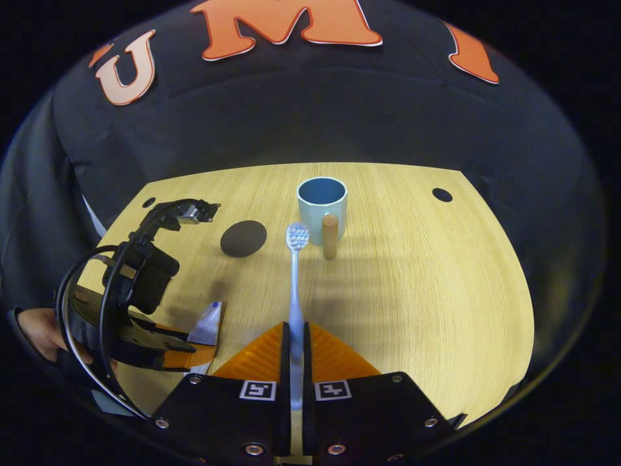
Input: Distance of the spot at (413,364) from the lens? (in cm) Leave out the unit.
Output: 20.3
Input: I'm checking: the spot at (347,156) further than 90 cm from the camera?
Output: No.
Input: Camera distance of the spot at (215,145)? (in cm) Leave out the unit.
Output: 55.2
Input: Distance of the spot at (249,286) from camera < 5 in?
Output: No.
